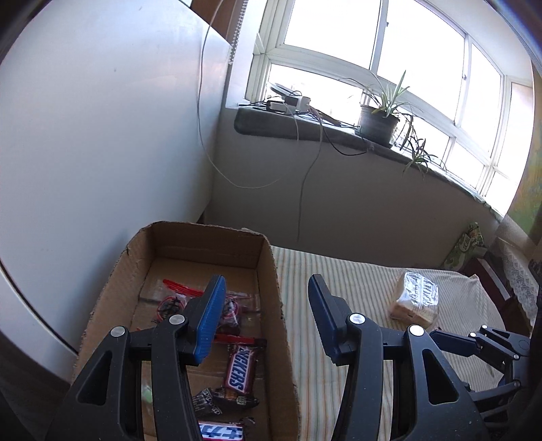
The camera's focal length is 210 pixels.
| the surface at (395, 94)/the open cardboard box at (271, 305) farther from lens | the surface at (395, 94) |
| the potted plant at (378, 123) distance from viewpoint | 21.6 inches |
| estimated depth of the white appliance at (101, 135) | 5.8 inches |
